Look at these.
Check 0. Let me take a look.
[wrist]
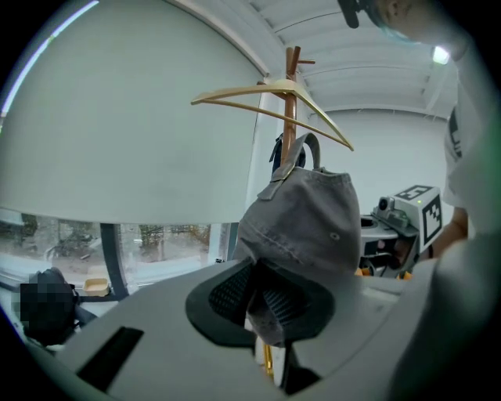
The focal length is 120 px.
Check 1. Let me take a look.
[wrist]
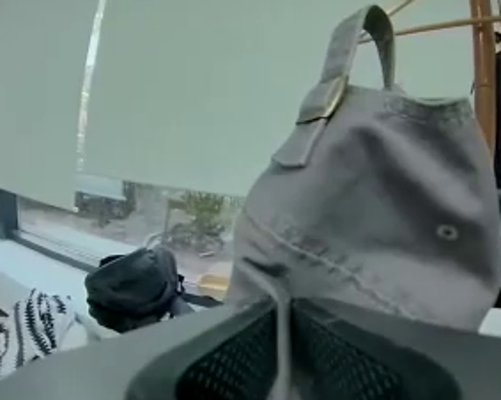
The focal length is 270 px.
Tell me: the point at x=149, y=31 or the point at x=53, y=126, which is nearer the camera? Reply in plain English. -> The closer one is the point at x=149, y=31.
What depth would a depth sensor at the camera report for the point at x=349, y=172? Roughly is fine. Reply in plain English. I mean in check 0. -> Estimated at 1.34 meters.
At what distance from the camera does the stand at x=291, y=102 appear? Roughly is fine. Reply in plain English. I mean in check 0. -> 0.26 meters, roughly.
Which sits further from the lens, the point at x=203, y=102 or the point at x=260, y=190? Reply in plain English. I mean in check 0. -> Farther: the point at x=260, y=190
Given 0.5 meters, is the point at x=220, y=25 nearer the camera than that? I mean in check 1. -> No
